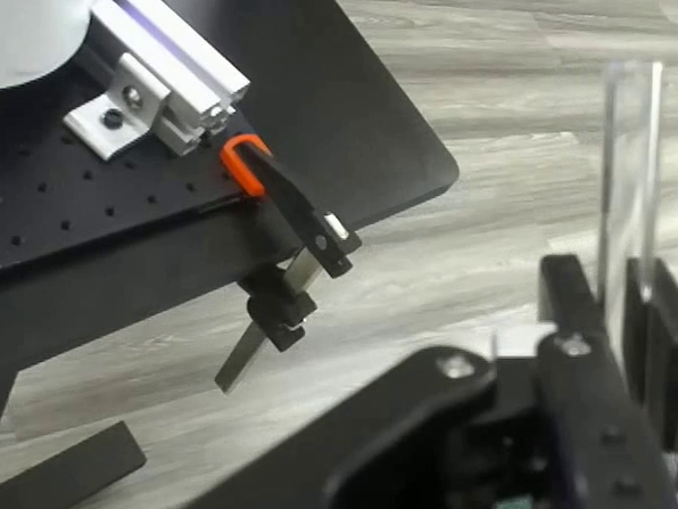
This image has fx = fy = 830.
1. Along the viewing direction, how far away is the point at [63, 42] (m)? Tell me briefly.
Along the camera's viewing axis, the point at [63, 42] is 0.46m out.
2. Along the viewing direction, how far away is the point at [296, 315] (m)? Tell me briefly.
Along the camera's viewing axis, the point at [296, 315] is 0.56m out.
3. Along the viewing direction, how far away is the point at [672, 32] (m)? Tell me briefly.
Along the camera's viewing axis, the point at [672, 32] is 2.79m out.
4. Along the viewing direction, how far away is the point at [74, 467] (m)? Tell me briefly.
Along the camera's viewing axis, the point at [74, 467] is 1.24m out.
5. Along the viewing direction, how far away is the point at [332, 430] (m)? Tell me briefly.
Along the camera's viewing axis, the point at [332, 430] is 0.11m out.
